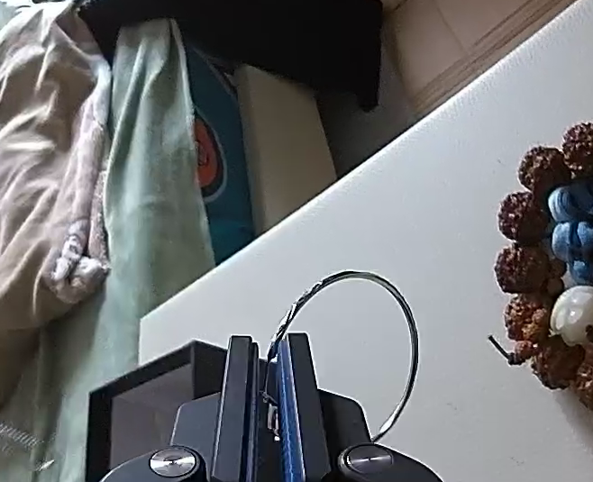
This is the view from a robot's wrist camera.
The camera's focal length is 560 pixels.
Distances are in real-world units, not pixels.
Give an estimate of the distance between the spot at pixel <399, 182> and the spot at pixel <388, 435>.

11.5 cm.

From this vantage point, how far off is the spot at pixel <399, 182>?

25.8 cm.

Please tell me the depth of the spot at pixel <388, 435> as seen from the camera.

21.7 cm.

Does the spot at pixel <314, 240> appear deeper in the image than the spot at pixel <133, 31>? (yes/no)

No.

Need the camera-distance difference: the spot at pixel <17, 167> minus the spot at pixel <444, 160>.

36.0 cm.

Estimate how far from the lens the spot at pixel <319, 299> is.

27.3 cm.

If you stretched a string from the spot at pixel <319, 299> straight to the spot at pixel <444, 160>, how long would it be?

9.0 cm.

